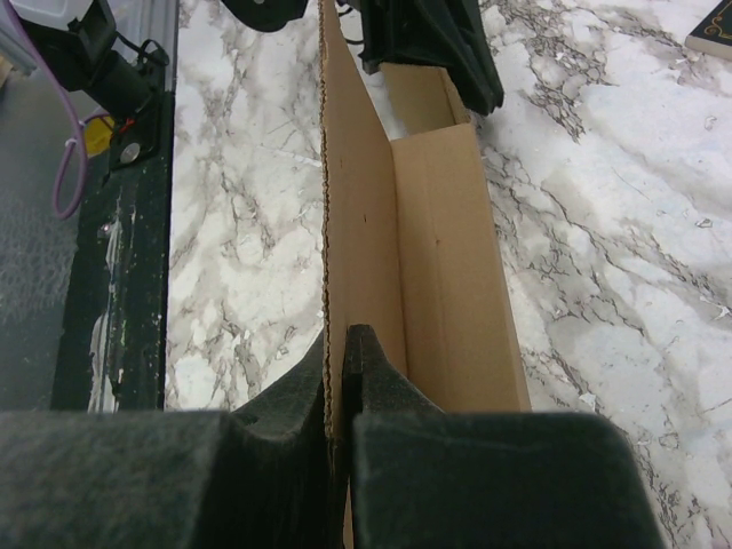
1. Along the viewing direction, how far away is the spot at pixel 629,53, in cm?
34.8 centimetres
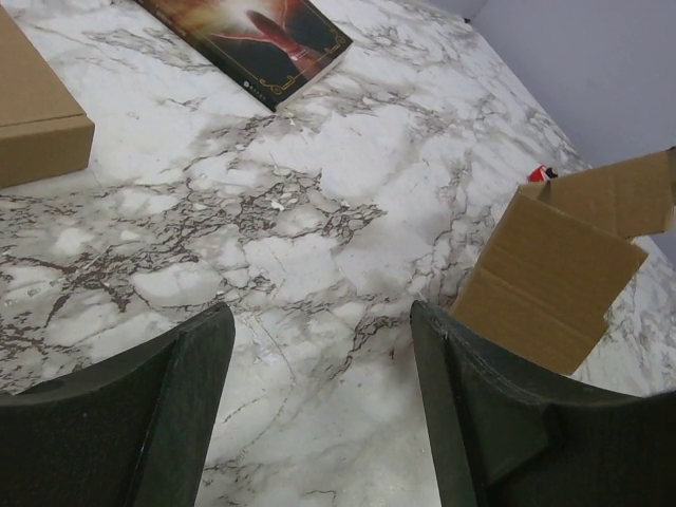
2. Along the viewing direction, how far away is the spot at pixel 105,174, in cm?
20.3 centimetres
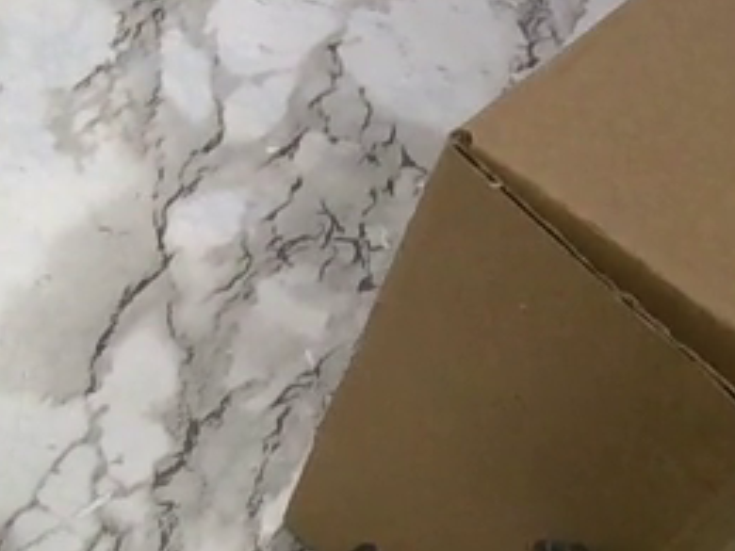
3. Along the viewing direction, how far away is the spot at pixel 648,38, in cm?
14.8 centimetres
